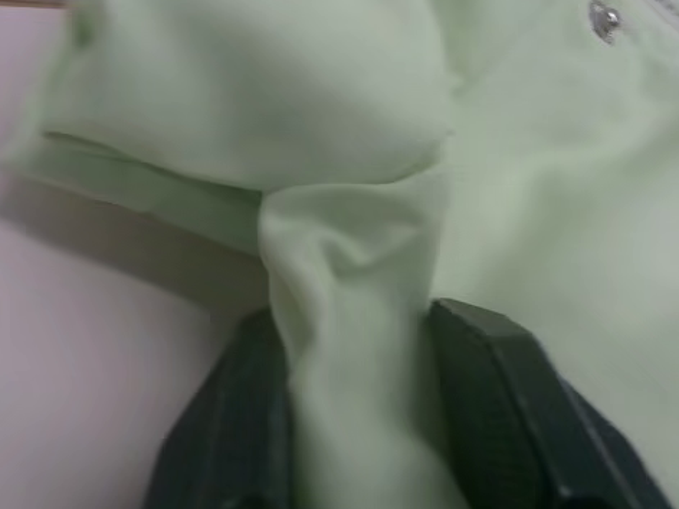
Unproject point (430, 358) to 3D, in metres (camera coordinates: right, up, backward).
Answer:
(0.014, -0.016, -0.090)

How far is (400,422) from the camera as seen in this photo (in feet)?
0.27

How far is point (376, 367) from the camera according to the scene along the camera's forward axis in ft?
0.28

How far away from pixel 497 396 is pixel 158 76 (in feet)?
0.20

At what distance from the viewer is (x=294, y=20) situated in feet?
0.27

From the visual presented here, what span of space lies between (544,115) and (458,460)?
0.08m

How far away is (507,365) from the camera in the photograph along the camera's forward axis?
70 millimetres

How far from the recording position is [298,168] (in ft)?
0.28

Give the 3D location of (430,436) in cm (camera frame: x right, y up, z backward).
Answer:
(1.3, -2.6, -8.2)

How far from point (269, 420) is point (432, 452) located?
2.9 centimetres

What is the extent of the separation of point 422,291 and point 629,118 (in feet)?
0.28

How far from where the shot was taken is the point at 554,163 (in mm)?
126

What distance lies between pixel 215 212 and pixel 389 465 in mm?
48

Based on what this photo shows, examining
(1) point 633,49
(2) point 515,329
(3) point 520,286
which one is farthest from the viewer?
(1) point 633,49

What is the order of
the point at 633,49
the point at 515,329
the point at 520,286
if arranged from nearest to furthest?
the point at 515,329, the point at 520,286, the point at 633,49

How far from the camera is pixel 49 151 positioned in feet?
0.29

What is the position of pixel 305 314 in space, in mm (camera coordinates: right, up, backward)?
(-5, -8, -80)

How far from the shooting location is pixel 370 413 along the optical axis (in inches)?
3.16

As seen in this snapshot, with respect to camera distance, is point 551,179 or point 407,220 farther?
point 551,179

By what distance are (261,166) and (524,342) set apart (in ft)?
0.15

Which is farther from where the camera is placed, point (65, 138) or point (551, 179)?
point (551, 179)

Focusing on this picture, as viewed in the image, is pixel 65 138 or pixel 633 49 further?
pixel 633 49

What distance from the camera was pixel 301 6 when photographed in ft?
0.28
